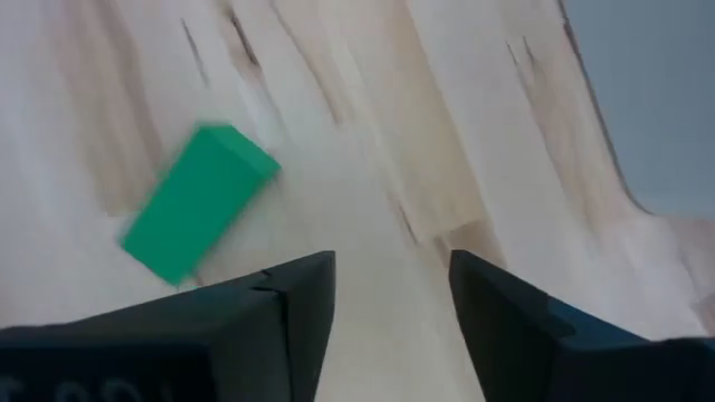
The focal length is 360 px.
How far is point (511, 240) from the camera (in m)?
0.174
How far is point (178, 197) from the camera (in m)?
0.135
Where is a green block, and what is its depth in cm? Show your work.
Pixel: (225, 168)
Edges: (165, 178), (228, 227)
Span in the image = √((228 - 165)² + (227 - 178)²) = 80 px
Actual span ≈ 2.9 cm
Distance from the camera = focal length · actual span / span in the image = 360 · 2.9 / 80 = 13.1 cm
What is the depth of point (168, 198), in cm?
13.5
